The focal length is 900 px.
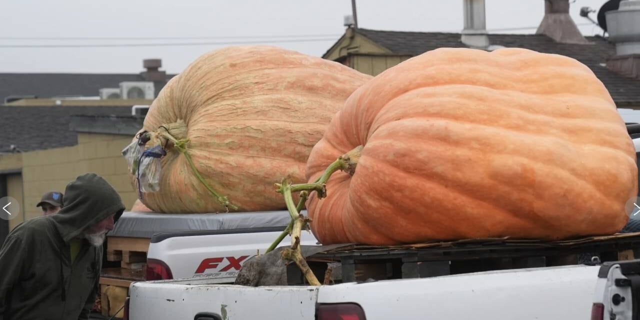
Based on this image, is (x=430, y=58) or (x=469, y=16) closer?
(x=430, y=58)

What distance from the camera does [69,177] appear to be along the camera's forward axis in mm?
19406

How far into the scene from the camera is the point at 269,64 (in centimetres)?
634

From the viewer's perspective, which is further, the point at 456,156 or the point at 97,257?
the point at 97,257

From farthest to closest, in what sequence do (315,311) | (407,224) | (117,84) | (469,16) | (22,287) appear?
(117,84)
(469,16)
(22,287)
(407,224)
(315,311)

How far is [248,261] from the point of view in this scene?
409 cm

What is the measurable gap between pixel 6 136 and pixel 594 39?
16270 millimetres

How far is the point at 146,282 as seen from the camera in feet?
14.0

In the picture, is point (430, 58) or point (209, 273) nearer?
point (430, 58)

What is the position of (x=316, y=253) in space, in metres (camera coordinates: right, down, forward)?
(-0.02, 0.41, 3.92)

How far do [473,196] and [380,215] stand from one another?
41cm

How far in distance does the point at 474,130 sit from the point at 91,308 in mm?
2742

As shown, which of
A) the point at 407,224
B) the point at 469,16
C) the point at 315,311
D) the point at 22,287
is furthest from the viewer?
the point at 469,16

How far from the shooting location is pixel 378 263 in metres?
3.86

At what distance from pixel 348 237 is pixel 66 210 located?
175cm

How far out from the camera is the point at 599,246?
152 inches

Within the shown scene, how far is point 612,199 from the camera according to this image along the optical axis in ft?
12.4

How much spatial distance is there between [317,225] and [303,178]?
158 cm

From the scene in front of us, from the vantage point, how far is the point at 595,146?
12.5 ft

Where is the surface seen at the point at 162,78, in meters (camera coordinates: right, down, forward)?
(-8.02, -4.13, 45.69)

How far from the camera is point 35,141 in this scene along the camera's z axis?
2525 cm

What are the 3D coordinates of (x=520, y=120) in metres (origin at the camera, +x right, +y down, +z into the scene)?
(0.84, -0.17, 3.75)

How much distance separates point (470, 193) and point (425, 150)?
0.26m
